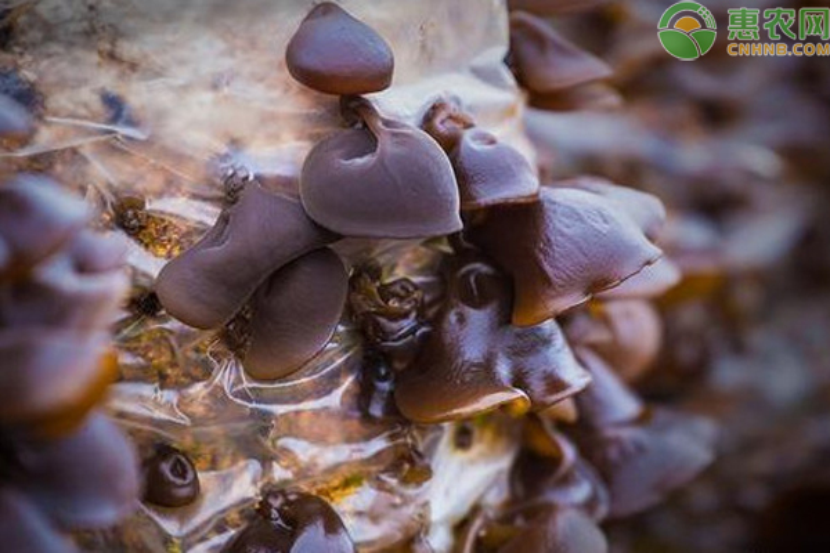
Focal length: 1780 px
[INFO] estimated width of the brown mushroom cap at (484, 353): 3.6 cm
